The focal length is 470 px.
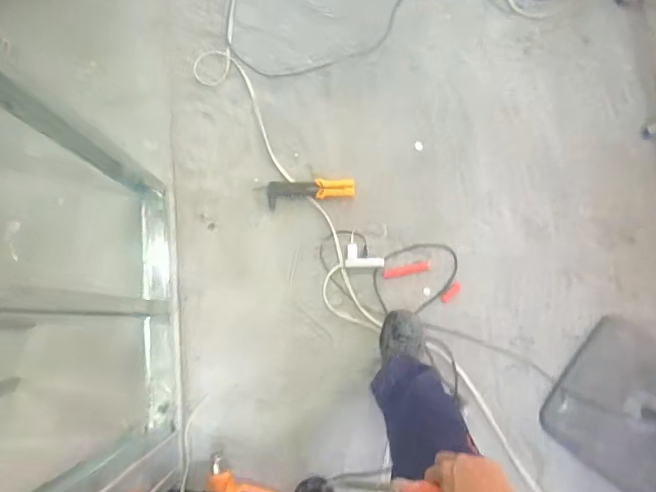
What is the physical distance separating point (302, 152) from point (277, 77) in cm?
27.3

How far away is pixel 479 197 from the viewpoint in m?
1.457

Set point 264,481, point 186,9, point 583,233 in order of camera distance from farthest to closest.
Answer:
1. point 186,9
2. point 583,233
3. point 264,481

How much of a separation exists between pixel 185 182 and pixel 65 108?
441 millimetres

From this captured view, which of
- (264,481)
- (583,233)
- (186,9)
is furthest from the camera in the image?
(186,9)

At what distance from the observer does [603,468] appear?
135.2 cm

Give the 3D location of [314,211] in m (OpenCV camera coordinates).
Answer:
(-0.042, -0.105, 1.421)

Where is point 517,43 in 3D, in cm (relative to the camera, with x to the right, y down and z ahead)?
(61.5, -65.7, 152.1)

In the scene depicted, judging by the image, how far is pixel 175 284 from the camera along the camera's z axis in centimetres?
139.3

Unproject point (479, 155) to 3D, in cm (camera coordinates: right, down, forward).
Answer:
(47.3, -28.1, 146.2)

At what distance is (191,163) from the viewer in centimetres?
147.3

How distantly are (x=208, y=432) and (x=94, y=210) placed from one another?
28.98 inches

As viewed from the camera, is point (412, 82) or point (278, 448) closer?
point (278, 448)

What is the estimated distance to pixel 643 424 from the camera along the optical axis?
1.313 metres

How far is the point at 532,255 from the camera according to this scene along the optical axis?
143.6 centimetres

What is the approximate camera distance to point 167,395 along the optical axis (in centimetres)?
133.4

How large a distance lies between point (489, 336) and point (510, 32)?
0.982 m

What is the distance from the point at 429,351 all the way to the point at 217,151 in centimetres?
89.7

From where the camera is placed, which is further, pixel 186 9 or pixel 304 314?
pixel 186 9

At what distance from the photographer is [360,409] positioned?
1.386m

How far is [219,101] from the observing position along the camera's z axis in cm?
150.8

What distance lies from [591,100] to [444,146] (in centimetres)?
46.6

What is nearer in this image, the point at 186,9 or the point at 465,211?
the point at 465,211
